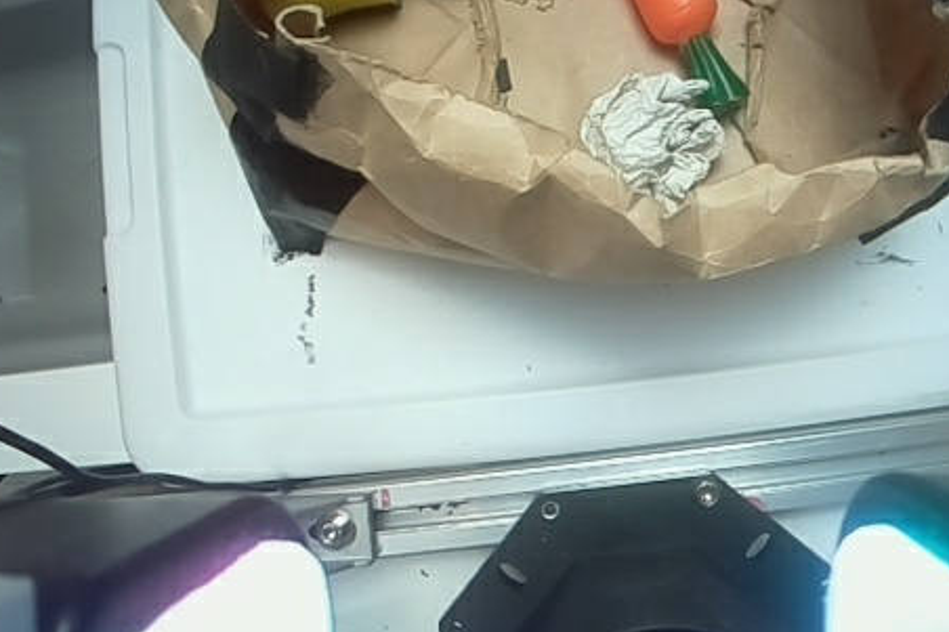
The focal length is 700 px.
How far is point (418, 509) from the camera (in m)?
0.28
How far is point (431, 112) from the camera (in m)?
0.17
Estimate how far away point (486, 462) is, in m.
0.28
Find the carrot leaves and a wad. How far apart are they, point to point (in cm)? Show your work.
Carrot leaves: pixel (714, 78), depth ≈ 26.7 cm
Wad: pixel (656, 131), depth ≈ 25.5 cm
Difference across the image ≈ 3.4 cm
Depth difference = 26.7 - 25.5 = 1.2 cm
Total distance = √(difference across the image² + depth difference²) = √(3.4² + 1.2²) = 3.6 cm
